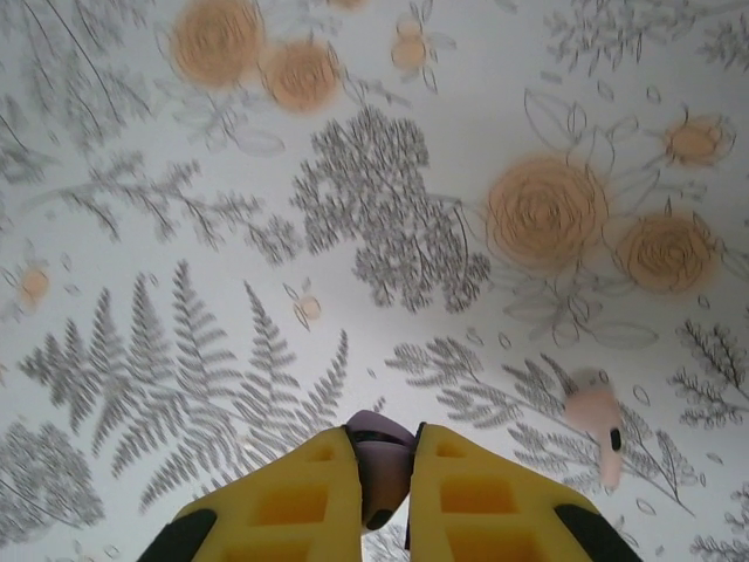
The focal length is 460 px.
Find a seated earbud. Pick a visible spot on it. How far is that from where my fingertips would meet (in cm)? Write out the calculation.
Where the fingertips would meet: pixel (383, 454), depth ≈ 9.3 cm
Seated earbud: pixel (591, 410), depth ≈ 14.9 cm
Ahead = object depth - fingertip depth = 14.9 - 9.3 = 5.6 cm
Right of the fingertips ≈ 6.9 cm
Down from the fingertips ≈ 0.7 cm
Straight-line distance = √(ahead² + right² + down²) = √(5.6² + 6.9² + 0.7²) = 8.9 cm
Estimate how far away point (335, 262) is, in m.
0.173
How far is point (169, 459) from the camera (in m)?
0.182
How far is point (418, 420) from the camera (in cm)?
16.5
